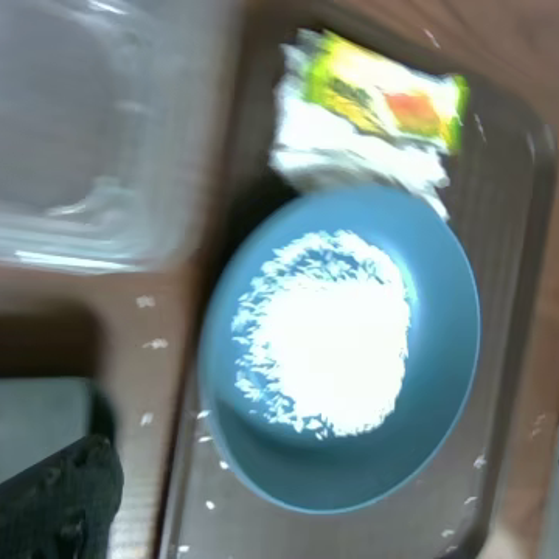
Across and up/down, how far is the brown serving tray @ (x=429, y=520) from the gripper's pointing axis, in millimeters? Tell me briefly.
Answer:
It's 78 millimeters right and 298 millimeters down.
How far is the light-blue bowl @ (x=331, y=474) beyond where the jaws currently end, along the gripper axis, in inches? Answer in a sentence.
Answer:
The remaining forward travel before the fingers are even with the light-blue bowl @ (x=331, y=474) is 7.0 inches.
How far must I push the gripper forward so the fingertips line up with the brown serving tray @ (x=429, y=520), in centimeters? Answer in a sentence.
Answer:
Only counting the approach direction, the brown serving tray @ (x=429, y=520) is forward of the fingertip plane by 22.3 centimeters.
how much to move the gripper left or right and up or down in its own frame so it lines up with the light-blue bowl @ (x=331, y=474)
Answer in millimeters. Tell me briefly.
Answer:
Move the gripper 3 millimeters left and 195 millimeters down.
